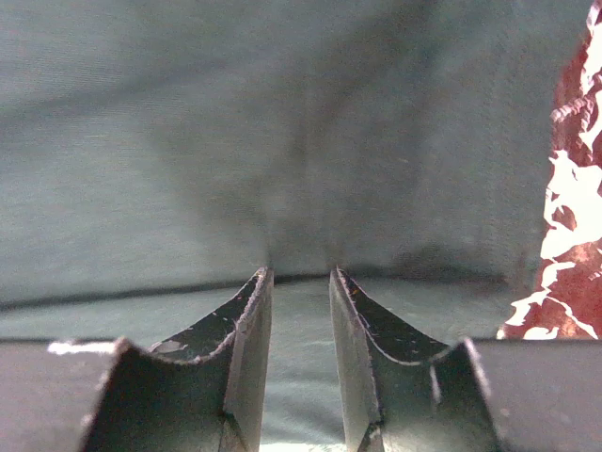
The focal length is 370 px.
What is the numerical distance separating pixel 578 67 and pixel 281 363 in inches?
6.57

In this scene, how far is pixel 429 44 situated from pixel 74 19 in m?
0.119

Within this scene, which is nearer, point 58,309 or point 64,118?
point 64,118

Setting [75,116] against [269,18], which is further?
[75,116]

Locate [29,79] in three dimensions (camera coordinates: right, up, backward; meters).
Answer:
(-0.100, 0.055, -0.132)

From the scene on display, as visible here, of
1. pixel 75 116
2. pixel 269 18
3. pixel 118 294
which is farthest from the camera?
pixel 118 294

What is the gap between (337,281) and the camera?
13.1cm

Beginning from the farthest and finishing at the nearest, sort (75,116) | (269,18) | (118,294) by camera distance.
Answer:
(118,294) → (75,116) → (269,18)

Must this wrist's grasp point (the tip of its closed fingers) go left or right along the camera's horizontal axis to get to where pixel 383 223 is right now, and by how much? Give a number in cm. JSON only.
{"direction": "right", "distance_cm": 3.3}

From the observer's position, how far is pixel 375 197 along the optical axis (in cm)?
14.3

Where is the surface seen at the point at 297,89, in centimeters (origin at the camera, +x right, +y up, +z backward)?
(-0.2, 4.9, -12.8)

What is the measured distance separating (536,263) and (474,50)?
0.088 meters

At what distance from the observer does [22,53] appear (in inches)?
5.01

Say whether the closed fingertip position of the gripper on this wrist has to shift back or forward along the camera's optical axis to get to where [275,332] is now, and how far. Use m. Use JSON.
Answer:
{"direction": "forward", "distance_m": 0.024}

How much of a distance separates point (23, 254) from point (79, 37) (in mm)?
101

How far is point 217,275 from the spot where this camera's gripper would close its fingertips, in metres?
0.039

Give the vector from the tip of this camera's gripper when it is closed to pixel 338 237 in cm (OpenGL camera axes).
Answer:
(1.5, 1.6, -0.2)

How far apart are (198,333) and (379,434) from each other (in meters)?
0.044

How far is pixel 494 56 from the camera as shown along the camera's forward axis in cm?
12.0

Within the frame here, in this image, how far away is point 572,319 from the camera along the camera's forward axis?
0.160 m

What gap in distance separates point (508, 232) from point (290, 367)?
11.7cm

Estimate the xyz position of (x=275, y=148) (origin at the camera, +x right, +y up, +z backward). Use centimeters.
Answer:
(-1.1, 3.0, -13.8)

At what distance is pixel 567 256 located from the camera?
147mm

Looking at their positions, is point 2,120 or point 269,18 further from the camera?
point 2,120

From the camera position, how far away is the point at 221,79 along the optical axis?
129mm

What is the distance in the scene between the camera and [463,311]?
16.2 cm

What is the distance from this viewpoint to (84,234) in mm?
160
